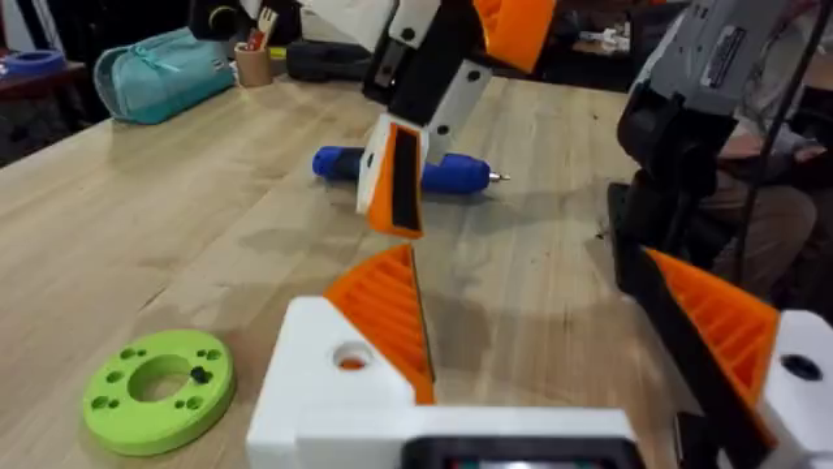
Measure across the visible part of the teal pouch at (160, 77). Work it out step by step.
Physical span ≈ 20.7 cm
Edge pixels: (100, 96), (227, 57)
Span in pixels = √((227 − 100)² + (96 − 57)²) = 133 px
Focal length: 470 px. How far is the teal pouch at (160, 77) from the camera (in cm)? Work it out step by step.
Depth = focal length × physical span ÷ span in pixels = 470 × 20.7 ÷ 133 = 73.2 cm
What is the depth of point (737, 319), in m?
0.123
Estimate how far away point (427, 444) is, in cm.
8.3
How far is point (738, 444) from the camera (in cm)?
10.7
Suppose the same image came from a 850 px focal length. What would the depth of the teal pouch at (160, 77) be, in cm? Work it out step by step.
Depth = focal length × physical span ÷ span in pixels = 850 × 20.7 ÷ 133 = 132.3 cm
